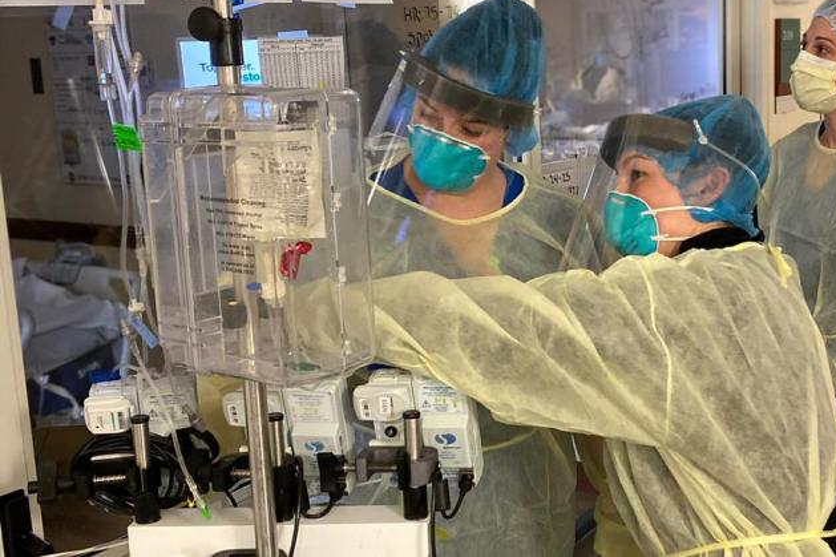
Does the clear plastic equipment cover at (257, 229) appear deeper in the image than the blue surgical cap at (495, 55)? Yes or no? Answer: No.
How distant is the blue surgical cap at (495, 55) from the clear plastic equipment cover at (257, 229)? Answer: About 0.64 meters.
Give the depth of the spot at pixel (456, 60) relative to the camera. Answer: About 2.42 meters.
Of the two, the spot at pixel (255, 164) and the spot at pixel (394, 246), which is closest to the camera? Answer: The spot at pixel (255, 164).
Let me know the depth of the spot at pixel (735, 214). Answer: About 2.35 meters.
